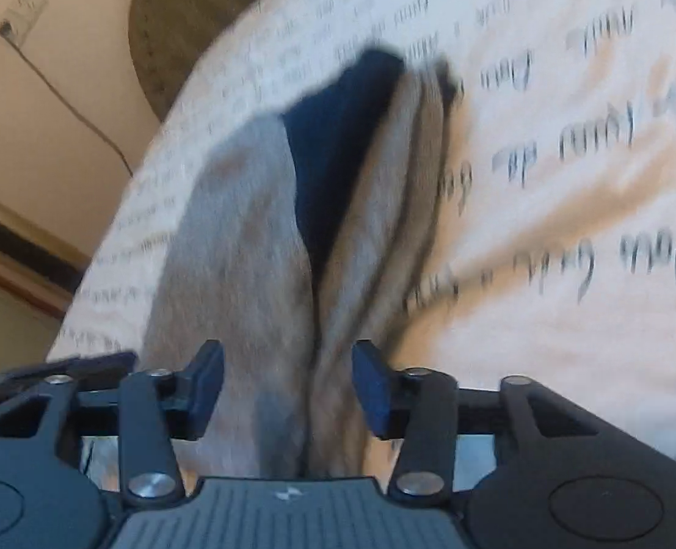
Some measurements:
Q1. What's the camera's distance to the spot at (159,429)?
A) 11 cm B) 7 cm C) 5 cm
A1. B

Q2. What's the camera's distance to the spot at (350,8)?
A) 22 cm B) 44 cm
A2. B

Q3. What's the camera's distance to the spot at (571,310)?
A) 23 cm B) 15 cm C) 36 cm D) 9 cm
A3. B

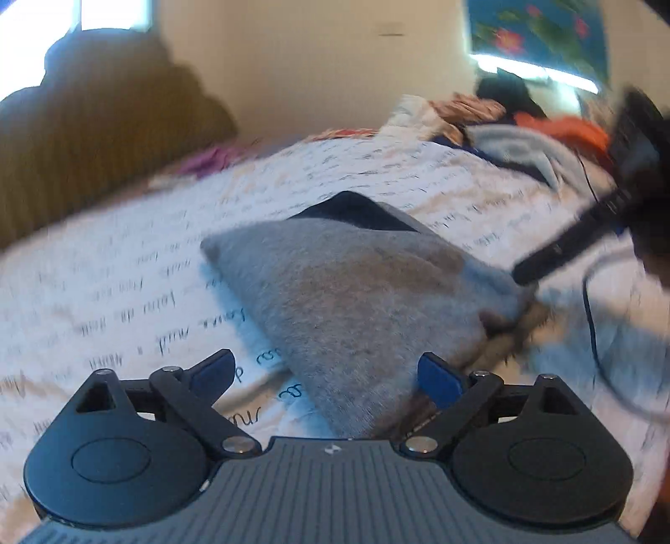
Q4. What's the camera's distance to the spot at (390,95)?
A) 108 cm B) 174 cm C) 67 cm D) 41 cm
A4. B

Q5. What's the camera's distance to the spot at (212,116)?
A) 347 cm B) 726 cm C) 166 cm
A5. C

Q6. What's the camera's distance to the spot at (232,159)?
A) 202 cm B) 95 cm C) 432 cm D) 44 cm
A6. B

